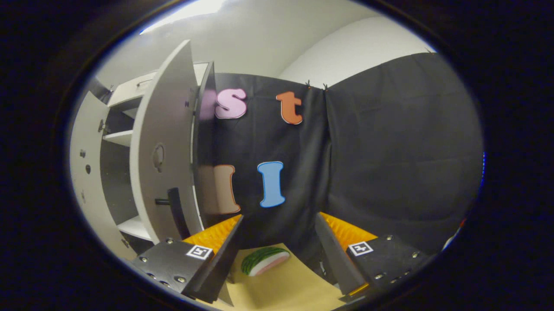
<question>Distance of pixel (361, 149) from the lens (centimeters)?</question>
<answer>74.0 cm</answer>
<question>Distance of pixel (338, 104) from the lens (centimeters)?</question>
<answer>88.7 cm</answer>
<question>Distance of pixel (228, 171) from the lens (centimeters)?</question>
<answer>70.6 cm</answer>
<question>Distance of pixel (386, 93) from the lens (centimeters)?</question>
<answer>54.9 cm</answer>
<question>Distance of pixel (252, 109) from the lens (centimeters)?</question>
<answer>78.0 cm</answer>
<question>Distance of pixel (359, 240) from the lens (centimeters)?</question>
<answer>7.9 cm</answer>
